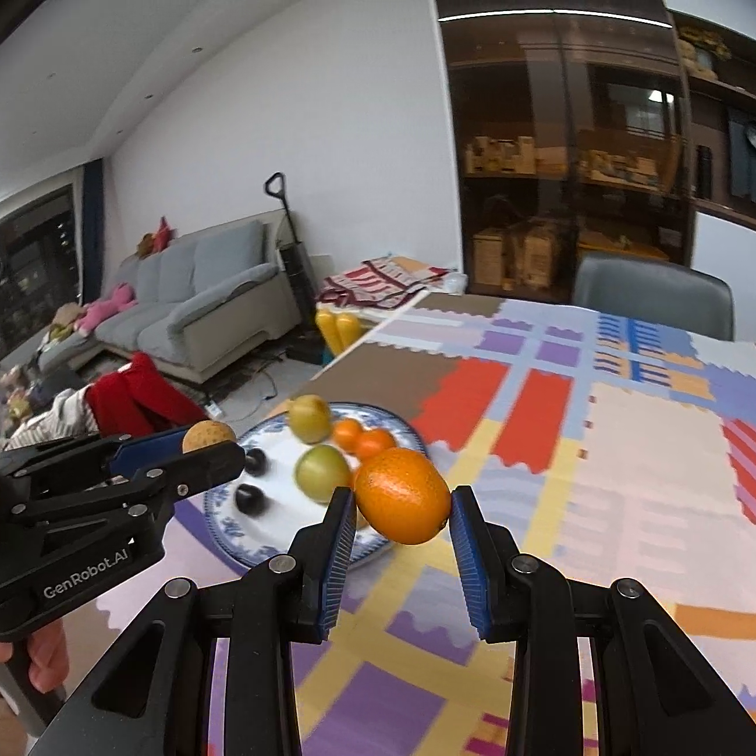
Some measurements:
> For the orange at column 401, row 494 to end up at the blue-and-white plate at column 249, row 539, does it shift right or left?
left
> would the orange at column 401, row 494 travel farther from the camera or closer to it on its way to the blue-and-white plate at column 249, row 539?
farther
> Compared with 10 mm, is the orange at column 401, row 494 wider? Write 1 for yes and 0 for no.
1
